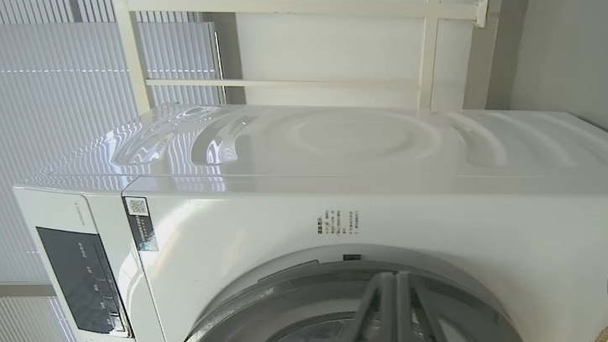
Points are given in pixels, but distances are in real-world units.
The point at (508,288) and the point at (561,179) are 13.8 centimeters apart.
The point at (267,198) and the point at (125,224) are 15.2 centimeters apart.
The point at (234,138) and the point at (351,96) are 50.6 centimeters apart.
